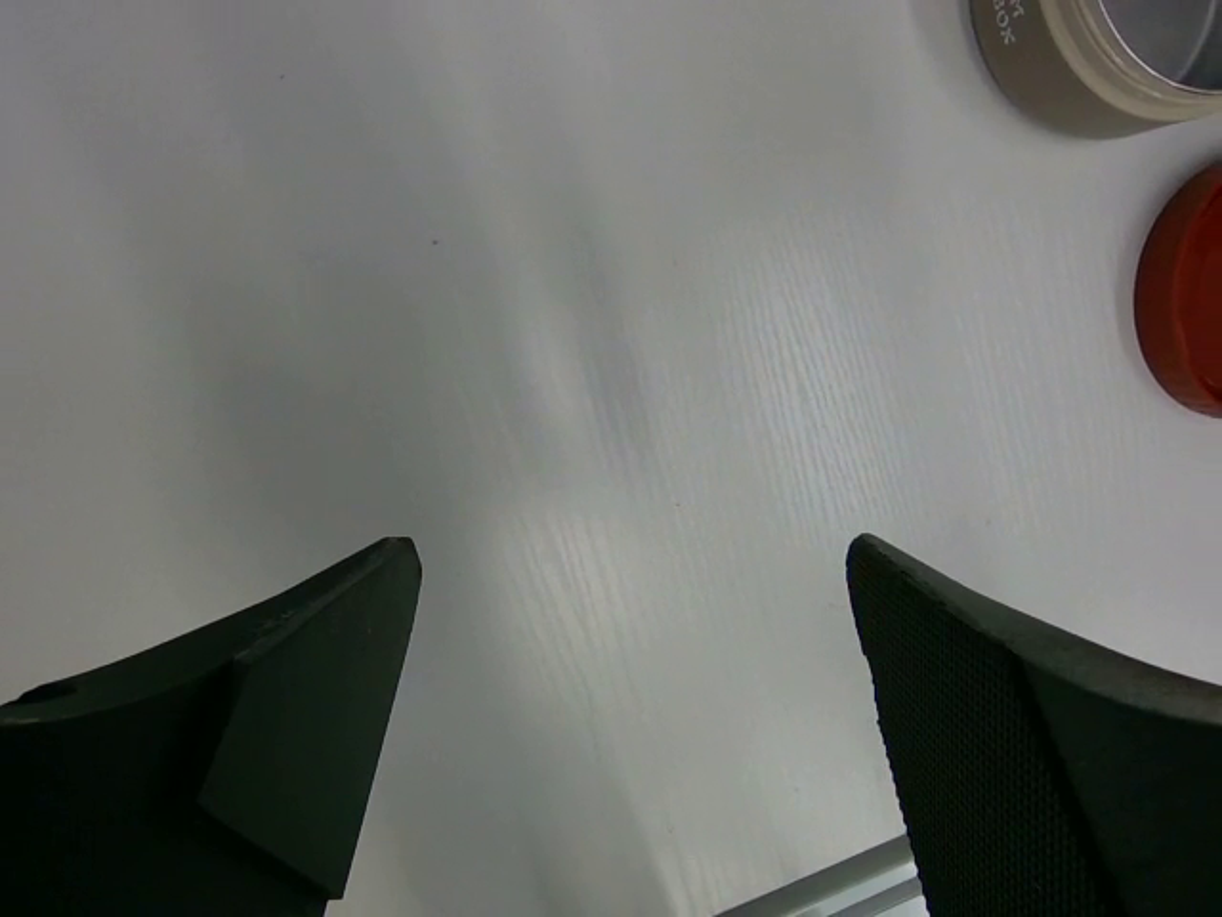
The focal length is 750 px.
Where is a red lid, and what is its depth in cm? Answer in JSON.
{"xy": [1177, 297], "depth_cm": 30.2}
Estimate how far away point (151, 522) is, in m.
0.253
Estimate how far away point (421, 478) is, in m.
0.268
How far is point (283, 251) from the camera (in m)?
0.248
